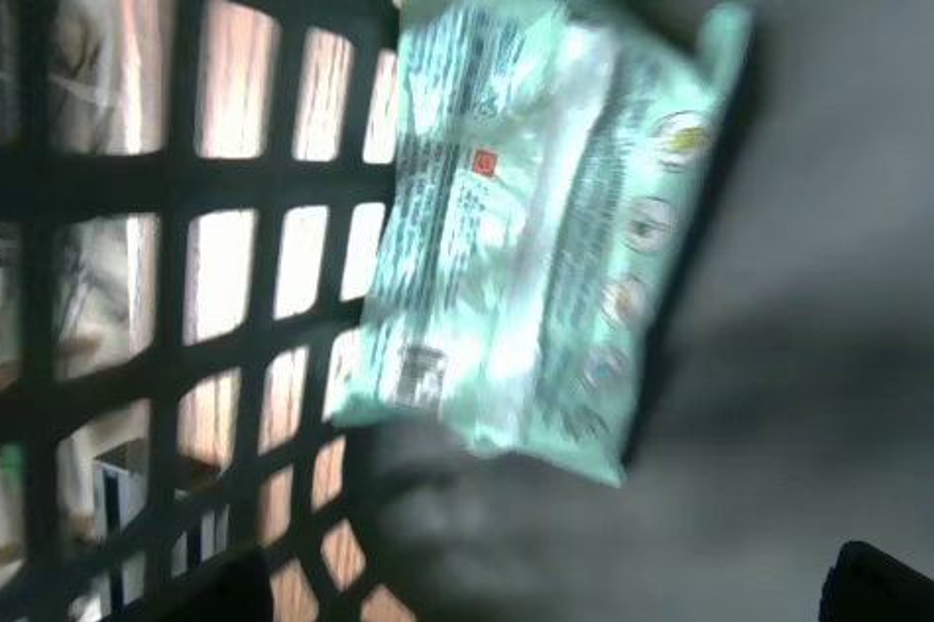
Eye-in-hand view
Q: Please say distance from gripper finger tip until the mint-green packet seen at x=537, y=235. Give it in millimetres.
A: 76 mm
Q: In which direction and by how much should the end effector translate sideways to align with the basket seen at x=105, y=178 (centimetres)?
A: left 6.5 cm
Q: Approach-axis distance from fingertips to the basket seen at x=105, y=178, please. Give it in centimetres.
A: 2.7 cm
